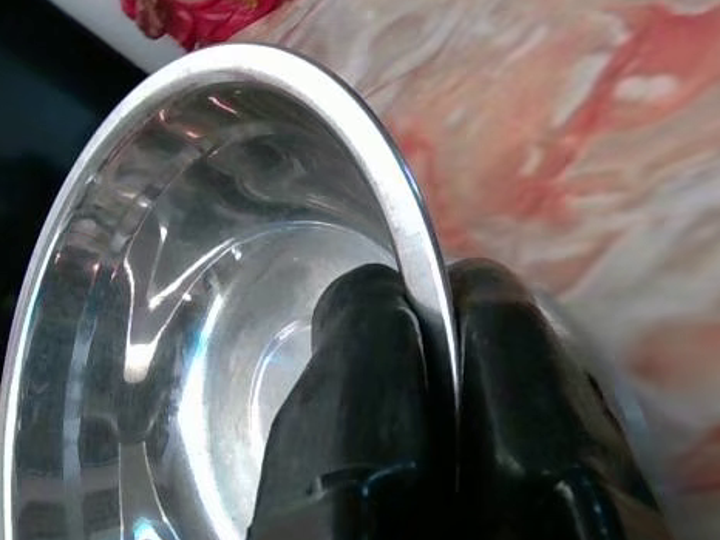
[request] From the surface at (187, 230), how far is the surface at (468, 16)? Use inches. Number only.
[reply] 9.7
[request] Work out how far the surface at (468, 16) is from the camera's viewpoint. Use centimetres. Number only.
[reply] 34.7
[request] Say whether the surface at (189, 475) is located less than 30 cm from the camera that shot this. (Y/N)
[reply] Y
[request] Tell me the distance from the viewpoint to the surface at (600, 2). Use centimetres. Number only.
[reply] 26.1
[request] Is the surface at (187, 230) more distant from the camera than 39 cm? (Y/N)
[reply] N
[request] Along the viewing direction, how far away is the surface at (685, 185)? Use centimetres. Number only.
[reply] 18.2
